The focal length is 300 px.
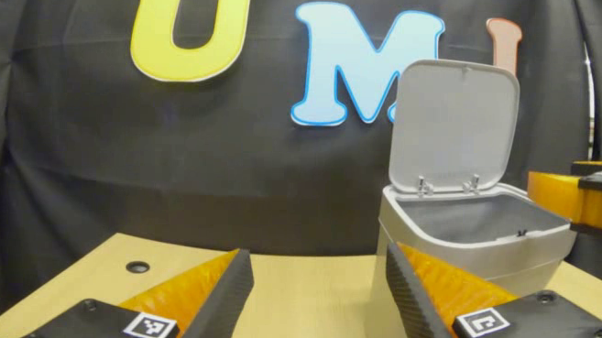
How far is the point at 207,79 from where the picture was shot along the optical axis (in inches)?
24.83

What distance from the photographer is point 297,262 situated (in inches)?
28.02

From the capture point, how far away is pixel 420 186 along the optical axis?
1.418ft

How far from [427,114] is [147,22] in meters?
0.693

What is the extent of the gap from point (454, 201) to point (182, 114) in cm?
60.9

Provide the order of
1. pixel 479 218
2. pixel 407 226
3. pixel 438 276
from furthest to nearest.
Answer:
1. pixel 479 218
2. pixel 407 226
3. pixel 438 276

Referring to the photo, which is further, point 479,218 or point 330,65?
point 330,65

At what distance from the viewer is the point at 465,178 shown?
438mm

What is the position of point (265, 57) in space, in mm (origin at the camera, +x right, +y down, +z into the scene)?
(-85, -288, 623)

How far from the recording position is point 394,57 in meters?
0.625

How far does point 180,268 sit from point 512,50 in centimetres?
112.7

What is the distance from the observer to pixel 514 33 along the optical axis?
61.7cm

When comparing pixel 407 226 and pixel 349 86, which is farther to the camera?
pixel 349 86

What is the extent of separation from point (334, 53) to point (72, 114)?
75.1 centimetres

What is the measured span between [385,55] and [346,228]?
0.502 metres

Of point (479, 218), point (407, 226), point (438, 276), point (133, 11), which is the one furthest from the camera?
point (133, 11)

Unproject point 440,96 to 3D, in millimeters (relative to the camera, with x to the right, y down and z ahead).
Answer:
(211, -118, 394)

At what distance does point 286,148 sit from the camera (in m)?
0.681

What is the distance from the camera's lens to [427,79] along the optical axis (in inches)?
15.14

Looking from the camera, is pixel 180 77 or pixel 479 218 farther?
pixel 180 77

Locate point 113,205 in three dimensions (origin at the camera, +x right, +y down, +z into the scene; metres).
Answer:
(-0.537, 0.143, 0.718)

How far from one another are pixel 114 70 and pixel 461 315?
2.718ft

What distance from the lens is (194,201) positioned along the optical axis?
713 millimetres
